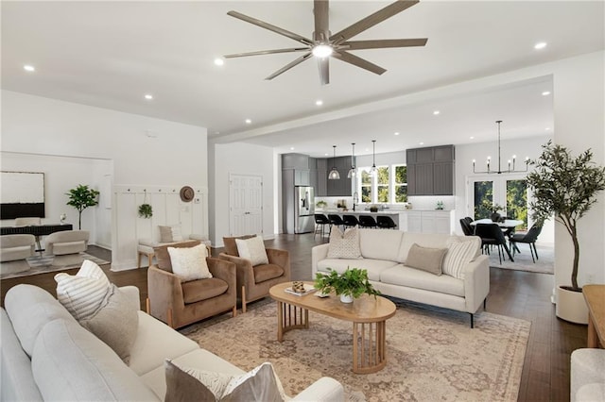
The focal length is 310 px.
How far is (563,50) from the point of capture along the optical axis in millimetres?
3500

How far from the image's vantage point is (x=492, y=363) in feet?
8.61

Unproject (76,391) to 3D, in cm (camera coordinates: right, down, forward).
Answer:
(-67, 56, 91)

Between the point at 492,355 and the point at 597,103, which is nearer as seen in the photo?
the point at 492,355

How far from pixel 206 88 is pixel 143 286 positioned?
3.30 m

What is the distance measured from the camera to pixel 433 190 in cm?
989

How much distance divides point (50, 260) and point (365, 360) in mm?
7503

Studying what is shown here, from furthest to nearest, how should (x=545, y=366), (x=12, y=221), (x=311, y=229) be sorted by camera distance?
1. (x=311, y=229)
2. (x=12, y=221)
3. (x=545, y=366)

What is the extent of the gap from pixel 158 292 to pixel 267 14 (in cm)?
298

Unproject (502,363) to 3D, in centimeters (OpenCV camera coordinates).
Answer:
(171, 139, 262)

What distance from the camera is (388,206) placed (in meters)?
11.2

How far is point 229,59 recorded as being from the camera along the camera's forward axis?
370 cm

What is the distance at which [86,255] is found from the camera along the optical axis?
7.53m

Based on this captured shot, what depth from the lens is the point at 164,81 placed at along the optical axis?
4.42 m

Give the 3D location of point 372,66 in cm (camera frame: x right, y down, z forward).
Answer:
(66, -127, 289)

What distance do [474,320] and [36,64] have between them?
20.1 ft

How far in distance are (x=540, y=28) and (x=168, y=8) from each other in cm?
354

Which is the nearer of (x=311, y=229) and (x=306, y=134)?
(x=306, y=134)

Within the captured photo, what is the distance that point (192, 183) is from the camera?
7.23 metres

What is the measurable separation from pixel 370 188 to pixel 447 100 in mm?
6994

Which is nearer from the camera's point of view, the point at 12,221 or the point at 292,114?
the point at 292,114

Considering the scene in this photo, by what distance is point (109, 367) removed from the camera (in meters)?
1.04

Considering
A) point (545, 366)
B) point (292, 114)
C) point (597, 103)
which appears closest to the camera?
point (545, 366)
